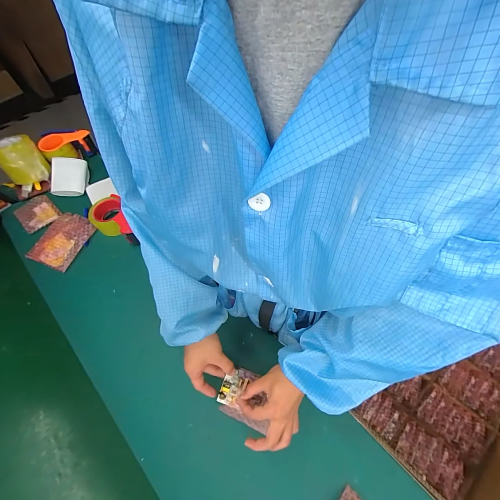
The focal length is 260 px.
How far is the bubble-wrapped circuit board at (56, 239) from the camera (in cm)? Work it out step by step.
Endpoints: (82, 216), (44, 265)
True size ≈ 18.0 cm
Size in pixels = √((82 - 44)² + (265 - 216)²) = 62 px
Depth = focal length × true size / size in pixels = 260 × 18.0 / 62 = 75.5 cm
